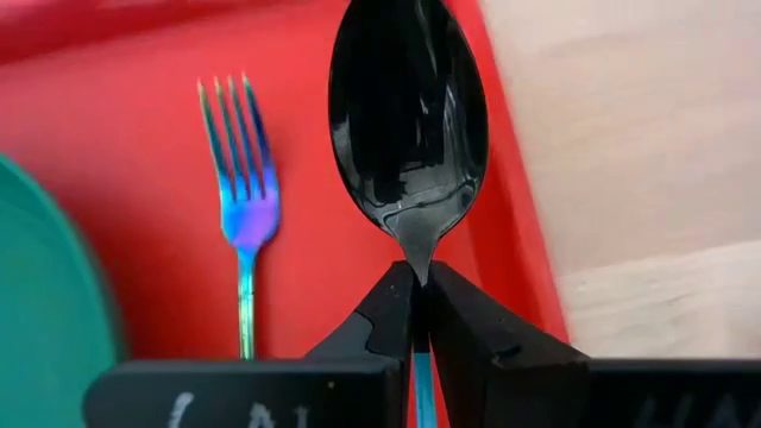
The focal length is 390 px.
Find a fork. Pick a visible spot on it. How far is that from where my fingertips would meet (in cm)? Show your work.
Where the fingertips would meet: pixel (419, 284), depth ≈ 11.0 cm
Fork: pixel (250, 192), depth ≈ 16.3 cm
Forward = object depth - fingertip depth = 16.3 - 11.0 = 5.3 cm
Right of the fingertips ≈ -6.7 cm
Down from the fingertips ≈ -3.0 cm
Straight-line distance = √(forward² + right² + down²) = √(5.3² + (-6.7)² + (-3.0)²) = 9.1 cm
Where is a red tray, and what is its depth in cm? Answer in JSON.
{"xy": [101, 130], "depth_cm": 18.3}
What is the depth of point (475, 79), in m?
0.104
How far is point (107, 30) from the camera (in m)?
0.188
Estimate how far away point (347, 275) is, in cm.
15.5
